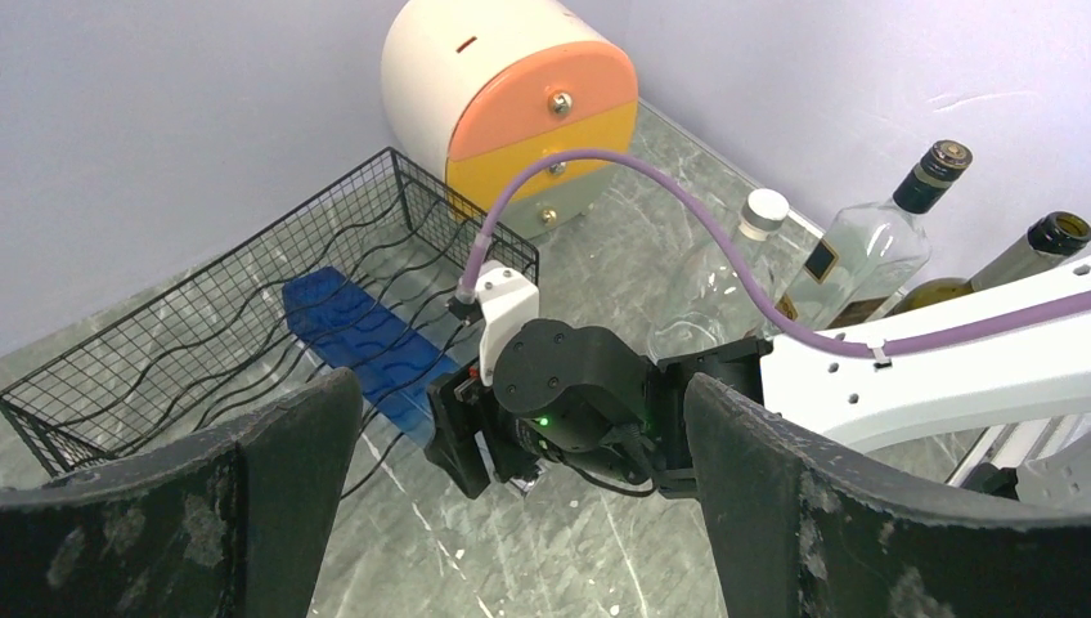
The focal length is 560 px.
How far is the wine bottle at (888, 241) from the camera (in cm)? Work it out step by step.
Actual span ≈ 7.5 cm
Opposite edges: (853, 206), (917, 270)
Span in the image = √((917 - 853)² + (270 - 206)²) = 91 px
Depth = focal length · actual span / span in the image = 560 · 7.5 / 91 = 46.2 cm
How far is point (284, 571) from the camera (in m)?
0.10
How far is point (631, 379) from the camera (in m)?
0.30
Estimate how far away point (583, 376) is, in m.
0.28
